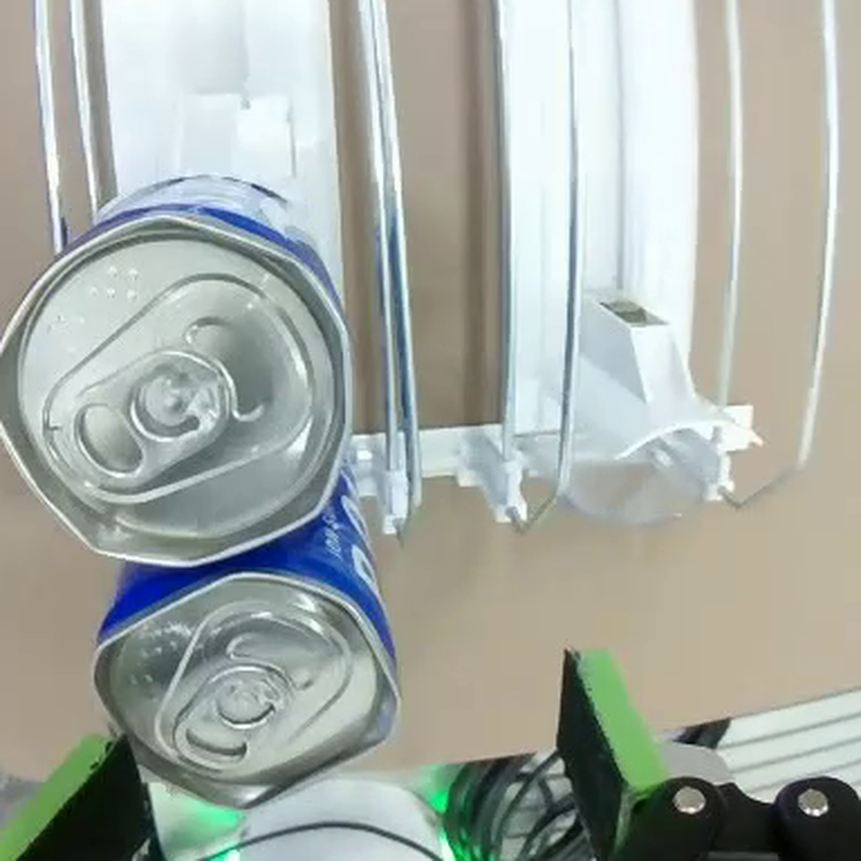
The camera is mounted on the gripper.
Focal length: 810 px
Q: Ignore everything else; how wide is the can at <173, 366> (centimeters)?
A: 5.1
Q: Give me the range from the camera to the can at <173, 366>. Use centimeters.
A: 10.8
